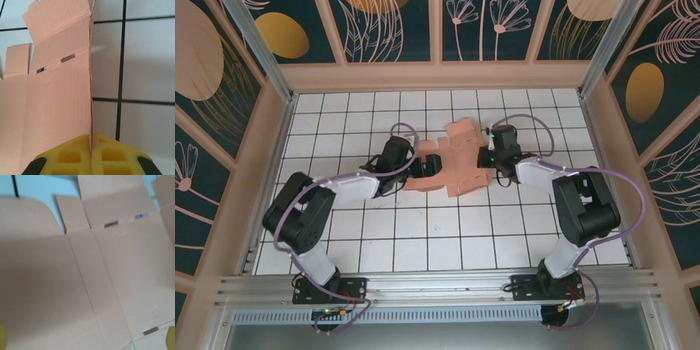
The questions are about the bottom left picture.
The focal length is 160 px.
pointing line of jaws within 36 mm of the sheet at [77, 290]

Yes

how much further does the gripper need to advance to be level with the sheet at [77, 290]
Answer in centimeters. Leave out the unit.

8.2

